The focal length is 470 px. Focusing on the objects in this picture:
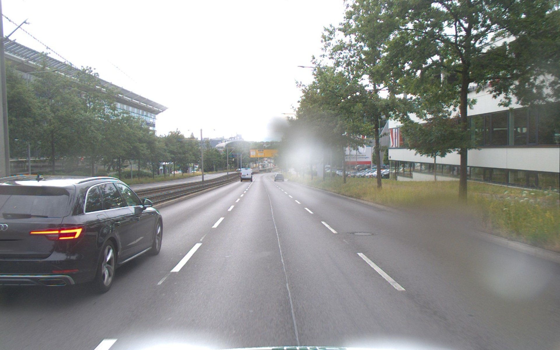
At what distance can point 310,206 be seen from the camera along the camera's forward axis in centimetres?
2125

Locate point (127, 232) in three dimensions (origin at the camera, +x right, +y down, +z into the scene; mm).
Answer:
(-2236, 820, 6681)

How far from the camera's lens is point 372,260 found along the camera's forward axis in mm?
8402

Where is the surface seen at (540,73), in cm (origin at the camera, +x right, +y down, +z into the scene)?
(738, -273, 1361)

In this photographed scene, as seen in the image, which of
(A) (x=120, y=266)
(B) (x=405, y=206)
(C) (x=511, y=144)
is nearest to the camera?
(A) (x=120, y=266)

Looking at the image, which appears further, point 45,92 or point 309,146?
point 309,146

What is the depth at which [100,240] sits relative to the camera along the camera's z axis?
5690mm

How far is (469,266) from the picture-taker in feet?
25.5

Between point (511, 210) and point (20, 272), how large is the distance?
40.2 feet

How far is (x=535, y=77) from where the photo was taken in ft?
53.6

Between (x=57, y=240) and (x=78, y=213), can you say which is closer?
(x=57, y=240)

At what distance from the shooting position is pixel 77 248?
16.1ft

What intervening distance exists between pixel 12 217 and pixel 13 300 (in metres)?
0.71

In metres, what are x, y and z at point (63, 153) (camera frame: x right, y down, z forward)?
(-24.75, -1.99, 52.66)

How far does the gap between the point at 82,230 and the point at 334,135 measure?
3400 cm

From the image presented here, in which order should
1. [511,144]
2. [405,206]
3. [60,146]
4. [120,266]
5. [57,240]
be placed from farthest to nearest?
1. [60,146]
2. [511,144]
3. [405,206]
4. [120,266]
5. [57,240]

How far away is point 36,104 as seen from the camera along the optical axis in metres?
44.4

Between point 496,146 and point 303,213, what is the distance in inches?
919

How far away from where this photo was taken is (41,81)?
51582 mm

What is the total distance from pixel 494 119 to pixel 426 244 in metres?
32.7

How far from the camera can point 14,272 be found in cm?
424

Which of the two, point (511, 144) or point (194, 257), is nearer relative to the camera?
point (194, 257)

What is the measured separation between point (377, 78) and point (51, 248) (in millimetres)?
12808
